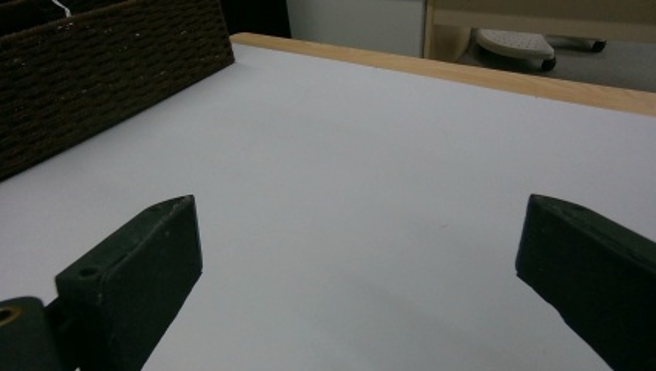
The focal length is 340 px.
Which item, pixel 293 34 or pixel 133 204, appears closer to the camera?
pixel 133 204

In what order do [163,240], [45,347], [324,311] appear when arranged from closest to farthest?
[45,347], [163,240], [324,311]

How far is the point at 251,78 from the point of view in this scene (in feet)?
1.594

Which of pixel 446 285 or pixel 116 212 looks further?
pixel 116 212

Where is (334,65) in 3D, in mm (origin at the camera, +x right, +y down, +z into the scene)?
(12, -174, 484)

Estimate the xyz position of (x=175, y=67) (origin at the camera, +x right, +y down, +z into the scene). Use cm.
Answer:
(-20.7, -16.4, 45.9)

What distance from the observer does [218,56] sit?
507mm

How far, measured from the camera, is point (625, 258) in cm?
6.8

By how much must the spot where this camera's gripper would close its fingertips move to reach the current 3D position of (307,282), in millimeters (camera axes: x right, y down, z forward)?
(-22, 56, 114)

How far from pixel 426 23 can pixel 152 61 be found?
1.243 meters

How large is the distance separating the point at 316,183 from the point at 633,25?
1.303 m

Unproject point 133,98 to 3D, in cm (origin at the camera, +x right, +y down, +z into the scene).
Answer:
(-24.6, -11.3, 42.6)

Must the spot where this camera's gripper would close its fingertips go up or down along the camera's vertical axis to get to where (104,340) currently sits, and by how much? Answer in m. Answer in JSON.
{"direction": "down", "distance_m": 0.019}

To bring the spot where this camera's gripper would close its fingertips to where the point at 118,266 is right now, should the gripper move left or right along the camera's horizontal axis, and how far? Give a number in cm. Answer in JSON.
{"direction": "left", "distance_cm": 4.7}

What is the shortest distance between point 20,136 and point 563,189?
1.711ft

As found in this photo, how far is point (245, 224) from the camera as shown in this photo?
272mm

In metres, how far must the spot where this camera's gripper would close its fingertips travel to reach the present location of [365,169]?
0.197

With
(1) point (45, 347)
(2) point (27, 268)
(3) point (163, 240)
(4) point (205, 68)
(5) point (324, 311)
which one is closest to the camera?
(1) point (45, 347)

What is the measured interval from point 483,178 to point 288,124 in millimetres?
210

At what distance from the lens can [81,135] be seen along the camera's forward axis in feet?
1.290

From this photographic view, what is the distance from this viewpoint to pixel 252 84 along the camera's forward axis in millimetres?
468

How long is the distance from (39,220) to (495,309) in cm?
38.0

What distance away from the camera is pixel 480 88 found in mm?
388

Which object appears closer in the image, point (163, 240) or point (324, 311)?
point (163, 240)

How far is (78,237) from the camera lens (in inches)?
11.11

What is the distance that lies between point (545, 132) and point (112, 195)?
417mm

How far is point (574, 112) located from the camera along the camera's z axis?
33.2 cm
